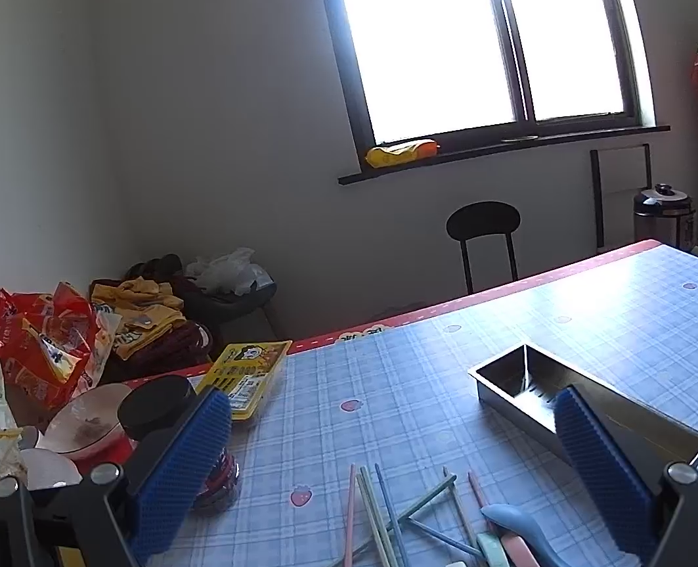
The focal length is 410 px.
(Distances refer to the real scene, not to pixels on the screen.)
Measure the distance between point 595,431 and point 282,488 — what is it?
0.40 m

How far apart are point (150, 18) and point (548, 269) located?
6.049 feet

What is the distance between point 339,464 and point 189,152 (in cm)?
119.2

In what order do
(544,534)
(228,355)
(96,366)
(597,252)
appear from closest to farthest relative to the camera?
(544,534) < (228,355) < (96,366) < (597,252)

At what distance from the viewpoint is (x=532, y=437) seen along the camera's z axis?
380 mm

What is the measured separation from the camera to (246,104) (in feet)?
4.08

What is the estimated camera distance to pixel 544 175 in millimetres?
1405

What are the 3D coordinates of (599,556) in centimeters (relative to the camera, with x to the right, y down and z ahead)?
(19.5, 22.6, 22.4)

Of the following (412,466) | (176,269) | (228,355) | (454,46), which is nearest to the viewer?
(412,466)

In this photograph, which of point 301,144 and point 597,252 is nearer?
point 301,144

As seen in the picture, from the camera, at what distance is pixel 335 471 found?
41.7 cm

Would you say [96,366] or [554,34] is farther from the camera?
[554,34]

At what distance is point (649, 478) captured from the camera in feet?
0.20

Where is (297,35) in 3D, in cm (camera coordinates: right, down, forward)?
(-19.6, -84.1, 119.3)

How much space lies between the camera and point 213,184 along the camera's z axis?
4.289 ft

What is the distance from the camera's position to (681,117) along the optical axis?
52.96 inches

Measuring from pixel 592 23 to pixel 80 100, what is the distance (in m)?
2.11

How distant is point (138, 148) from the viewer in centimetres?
123.5

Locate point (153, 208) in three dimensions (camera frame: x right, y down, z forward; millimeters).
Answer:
(-700, -259, 1302)

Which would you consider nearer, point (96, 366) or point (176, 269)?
point (96, 366)

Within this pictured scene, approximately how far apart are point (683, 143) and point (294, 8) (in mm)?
1869

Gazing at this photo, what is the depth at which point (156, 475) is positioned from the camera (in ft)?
0.26

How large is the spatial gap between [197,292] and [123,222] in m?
0.43
